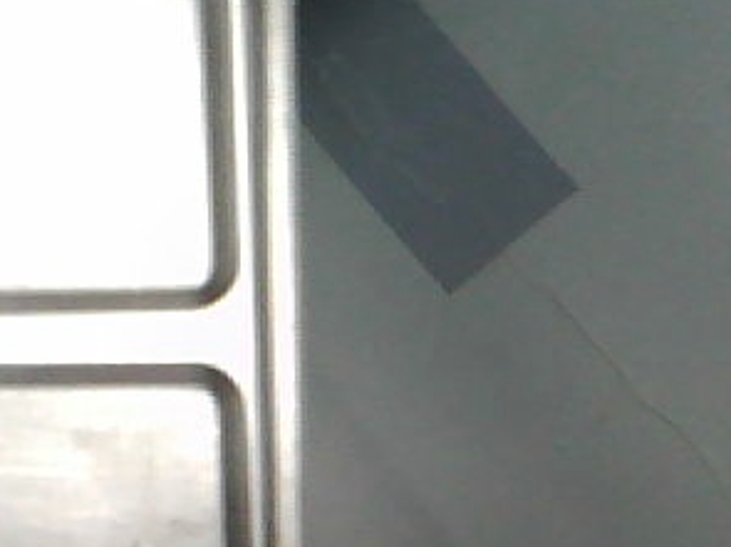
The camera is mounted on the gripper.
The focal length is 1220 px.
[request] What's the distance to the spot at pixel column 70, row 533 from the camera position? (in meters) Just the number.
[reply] 0.125
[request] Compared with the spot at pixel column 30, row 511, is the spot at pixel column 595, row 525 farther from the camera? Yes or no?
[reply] Yes
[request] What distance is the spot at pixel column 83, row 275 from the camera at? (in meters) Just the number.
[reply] 0.118
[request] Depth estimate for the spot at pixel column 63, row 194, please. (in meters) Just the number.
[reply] 0.118
